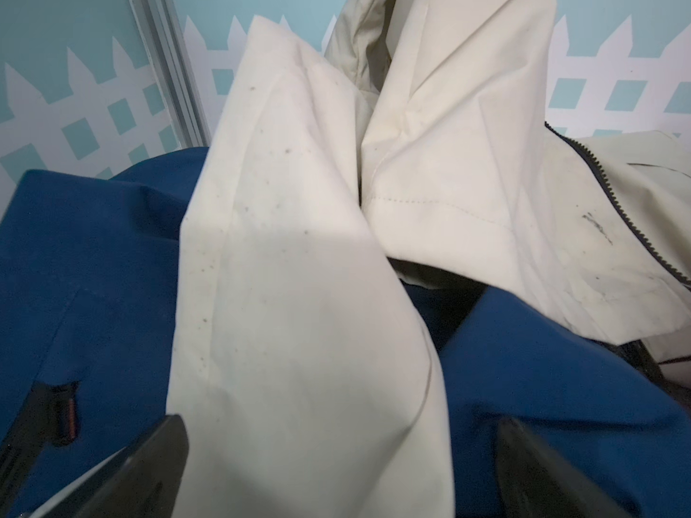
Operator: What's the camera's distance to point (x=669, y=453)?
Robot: about 8.9 centimeters
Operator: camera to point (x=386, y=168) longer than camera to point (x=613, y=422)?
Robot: yes
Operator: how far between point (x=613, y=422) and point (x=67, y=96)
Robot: about 42.4 centimeters
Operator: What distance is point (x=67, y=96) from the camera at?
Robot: about 28.4 centimeters
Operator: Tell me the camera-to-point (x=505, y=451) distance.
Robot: about 9.0 centimeters
